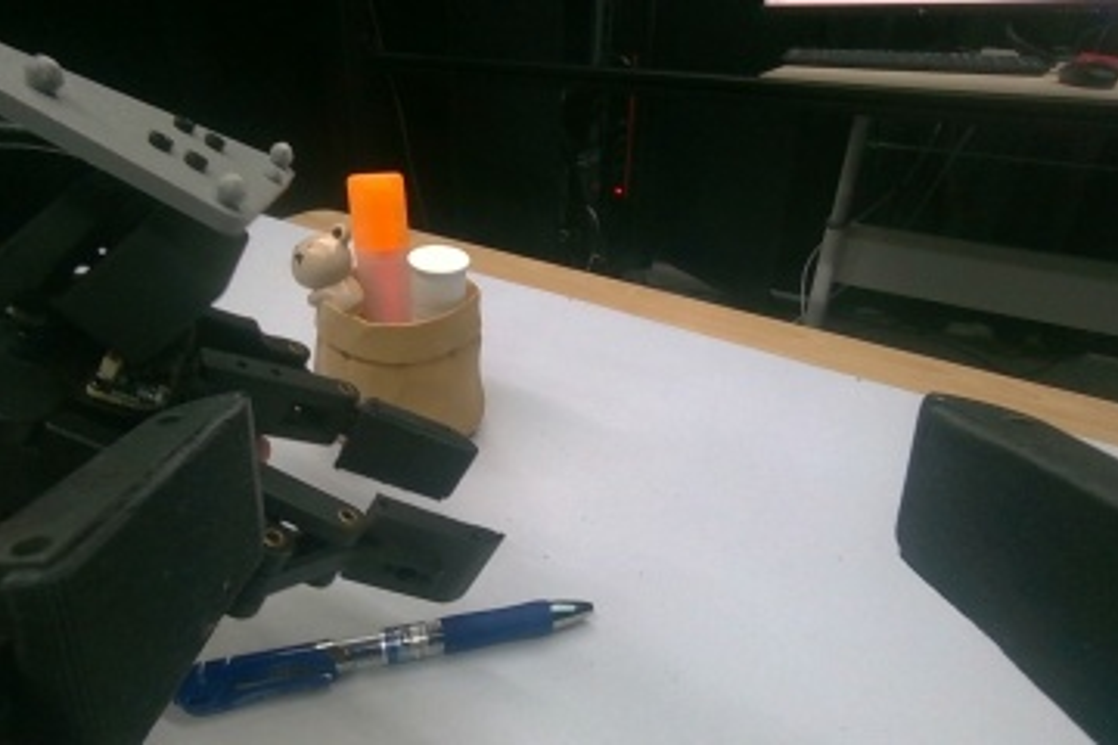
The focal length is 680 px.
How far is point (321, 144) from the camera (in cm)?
139.9
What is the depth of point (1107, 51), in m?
1.250
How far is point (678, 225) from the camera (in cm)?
203.5
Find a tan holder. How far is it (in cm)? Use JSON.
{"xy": [408, 364], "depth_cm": 29.0}
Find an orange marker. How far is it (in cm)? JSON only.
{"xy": [377, 197], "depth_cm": 31.2}
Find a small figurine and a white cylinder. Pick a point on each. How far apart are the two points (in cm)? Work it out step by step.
Small figurine: pixel (321, 256), depth: about 29.3 cm
White cylinder: pixel (436, 262), depth: about 29.0 cm
Difference across the image: about 5.0 cm
Depth difference = 29.3 - 29.0 = 0.3 cm
Distance = sqrt(difference across the image^2 + depth difference^2) = sqrt(5.0^2 + 0.3^2) = 5.0 cm
